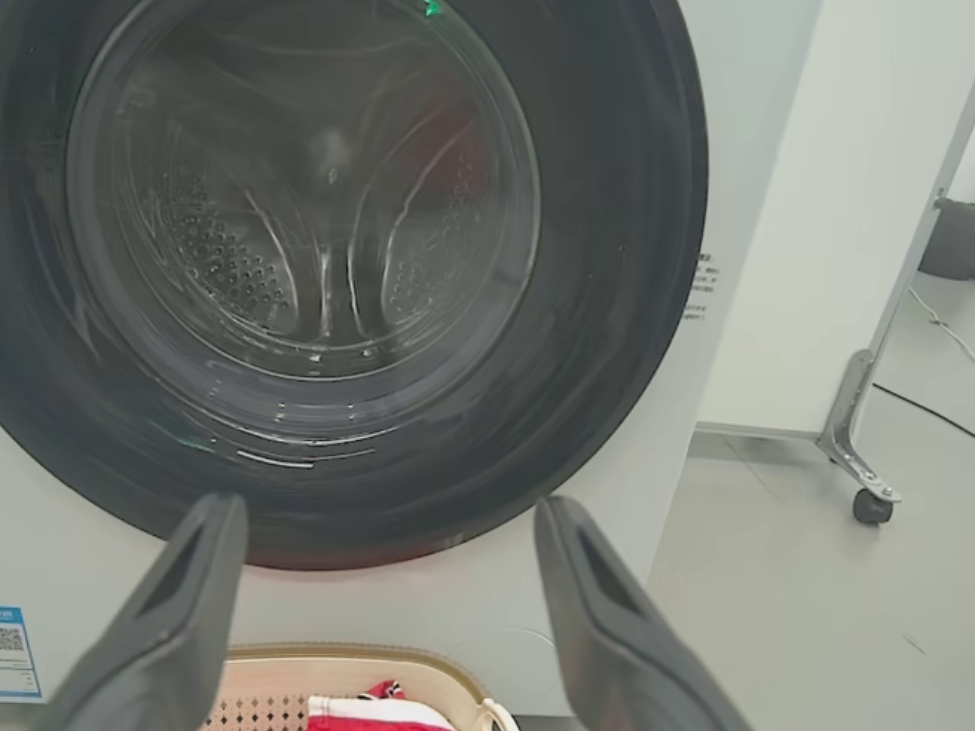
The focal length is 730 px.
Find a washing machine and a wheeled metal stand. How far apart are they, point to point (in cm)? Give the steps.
Washing machine: at (300, 144), depth ≈ 46.1 cm
Wheeled metal stand: at (874, 501), depth ≈ 110.3 cm
Difference in the image plane ≈ 82.9 cm
Depth difference = 110.3 - 46.1 = 64.2 cm
Total distance = √(difference in the image plane² + depth difference²) = √(82.9² + 64.2²) = 104.9 cm
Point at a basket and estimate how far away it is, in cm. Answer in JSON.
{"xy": [280, 675], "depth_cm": 55.6}
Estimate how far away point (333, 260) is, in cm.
49.7
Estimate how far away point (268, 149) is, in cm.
46.3
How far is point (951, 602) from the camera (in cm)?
95.4
